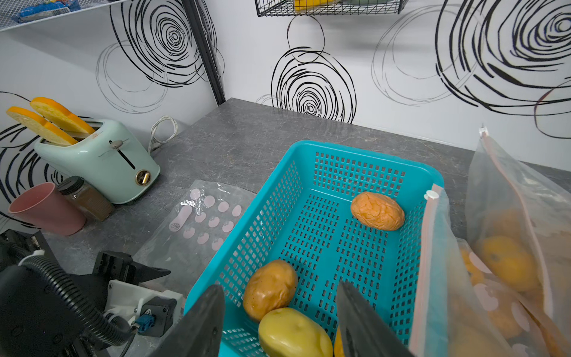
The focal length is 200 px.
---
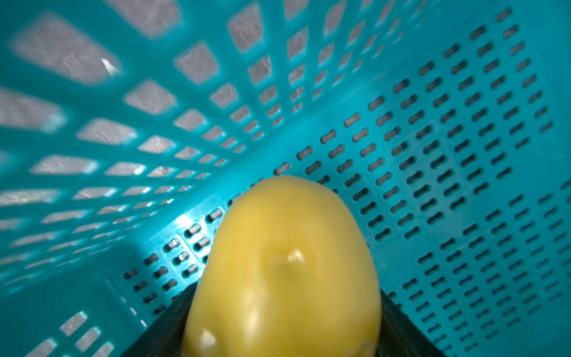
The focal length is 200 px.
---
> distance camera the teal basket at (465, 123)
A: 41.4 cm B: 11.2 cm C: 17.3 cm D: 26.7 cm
B
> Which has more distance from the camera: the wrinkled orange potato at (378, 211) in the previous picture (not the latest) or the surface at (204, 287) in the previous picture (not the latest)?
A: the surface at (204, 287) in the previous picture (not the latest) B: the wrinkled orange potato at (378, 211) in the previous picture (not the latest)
B
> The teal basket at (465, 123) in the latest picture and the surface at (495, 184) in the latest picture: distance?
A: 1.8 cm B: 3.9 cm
B
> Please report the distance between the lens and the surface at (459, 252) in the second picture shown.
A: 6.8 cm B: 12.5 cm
B
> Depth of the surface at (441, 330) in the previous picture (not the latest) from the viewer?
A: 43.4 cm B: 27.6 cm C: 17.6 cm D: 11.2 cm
C
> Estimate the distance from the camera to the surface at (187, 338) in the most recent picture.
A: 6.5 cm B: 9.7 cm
A
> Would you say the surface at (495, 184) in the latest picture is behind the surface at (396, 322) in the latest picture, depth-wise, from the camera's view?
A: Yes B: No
A
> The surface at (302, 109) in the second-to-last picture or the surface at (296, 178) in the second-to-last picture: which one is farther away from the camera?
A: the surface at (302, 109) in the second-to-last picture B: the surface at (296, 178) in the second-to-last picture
A
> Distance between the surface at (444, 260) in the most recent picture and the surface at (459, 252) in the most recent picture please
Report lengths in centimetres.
1.1 cm
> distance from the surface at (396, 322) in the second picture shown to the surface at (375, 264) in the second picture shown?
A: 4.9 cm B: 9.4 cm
A
